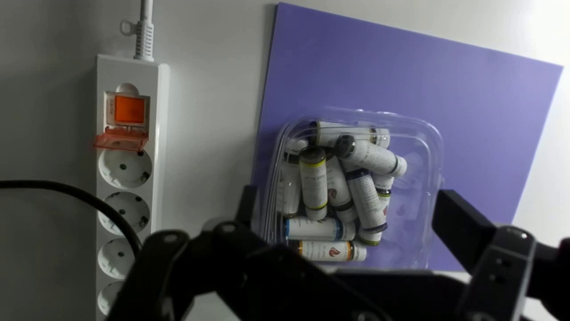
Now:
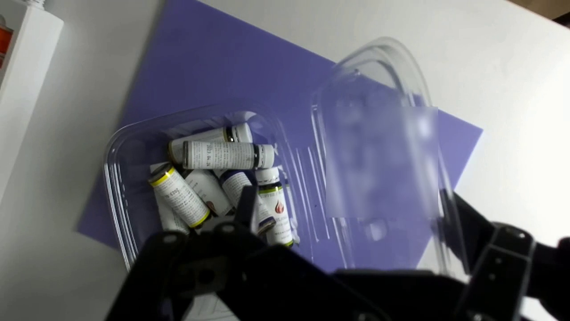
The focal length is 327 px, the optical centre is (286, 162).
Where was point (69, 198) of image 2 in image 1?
hidden
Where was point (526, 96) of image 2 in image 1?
out of view
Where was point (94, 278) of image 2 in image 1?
hidden
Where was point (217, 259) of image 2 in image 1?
on the gripper
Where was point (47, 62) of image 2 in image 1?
[167, 114]
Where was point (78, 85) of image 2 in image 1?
[205, 128]
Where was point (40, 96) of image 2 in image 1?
[167, 150]
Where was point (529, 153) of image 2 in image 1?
out of view
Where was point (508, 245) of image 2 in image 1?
on the gripper
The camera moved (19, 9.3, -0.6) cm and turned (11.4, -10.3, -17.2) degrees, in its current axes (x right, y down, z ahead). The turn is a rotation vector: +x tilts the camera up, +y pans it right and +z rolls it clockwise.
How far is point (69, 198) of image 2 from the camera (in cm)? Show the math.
In image 1: hidden, so can't triangulate
Depth ≈ 33.5 cm
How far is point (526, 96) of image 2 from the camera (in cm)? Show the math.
In image 1: out of view, so can't triangulate
Depth ≈ 30.9 cm
